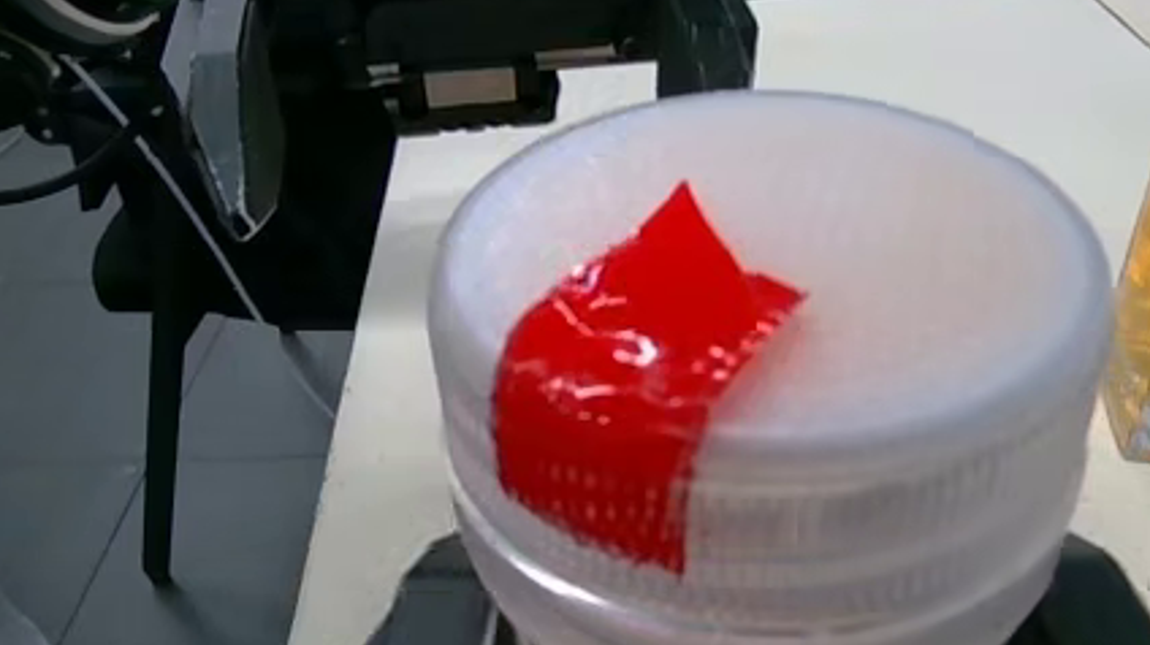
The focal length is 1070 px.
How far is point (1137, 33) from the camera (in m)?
0.581
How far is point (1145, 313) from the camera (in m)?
0.325
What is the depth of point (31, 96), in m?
0.317
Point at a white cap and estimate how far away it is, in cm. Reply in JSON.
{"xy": [956, 502], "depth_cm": 5.5}
